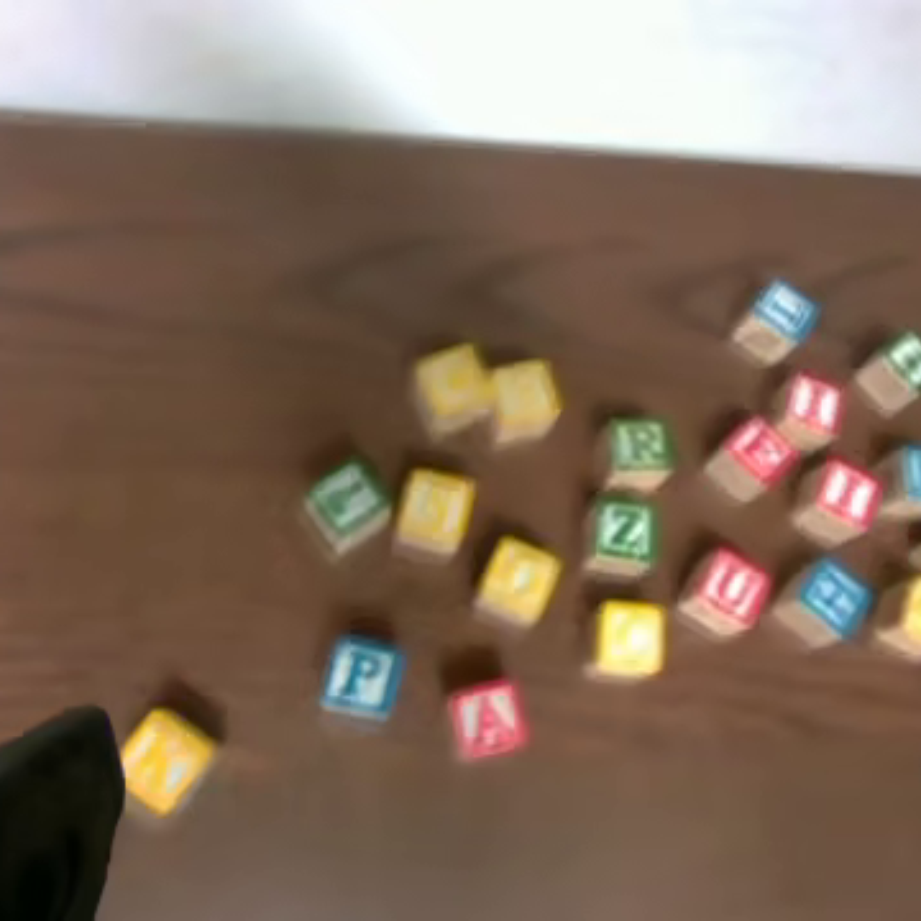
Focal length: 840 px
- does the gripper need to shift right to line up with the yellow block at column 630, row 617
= yes
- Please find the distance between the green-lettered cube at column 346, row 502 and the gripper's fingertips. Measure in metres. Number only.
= 0.301
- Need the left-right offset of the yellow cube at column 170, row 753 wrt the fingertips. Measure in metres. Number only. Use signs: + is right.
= -0.143
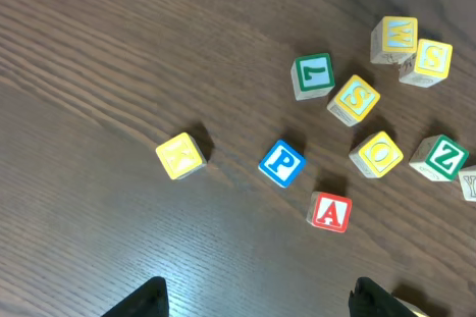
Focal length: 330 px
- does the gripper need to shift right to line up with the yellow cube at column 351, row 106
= yes
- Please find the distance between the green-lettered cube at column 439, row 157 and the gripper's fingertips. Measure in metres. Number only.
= 0.248
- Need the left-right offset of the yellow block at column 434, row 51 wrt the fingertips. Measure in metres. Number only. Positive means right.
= 0.151
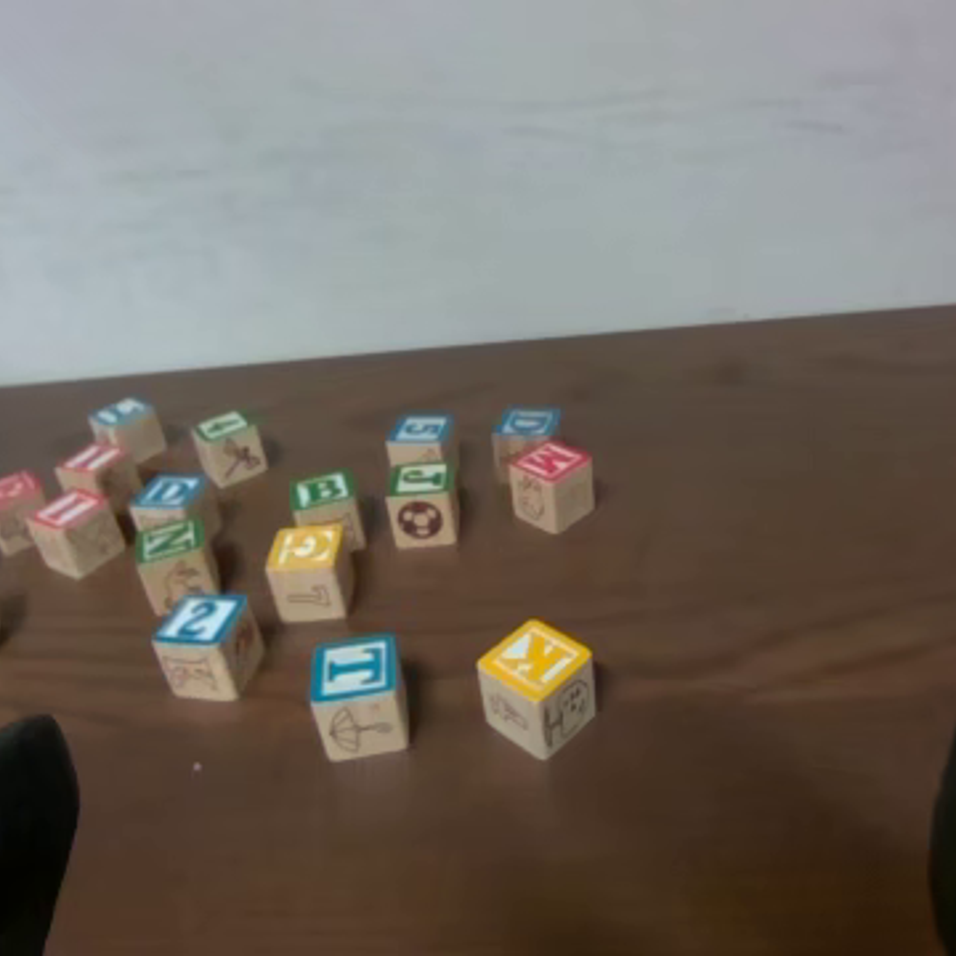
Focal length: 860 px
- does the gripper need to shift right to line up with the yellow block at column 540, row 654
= yes
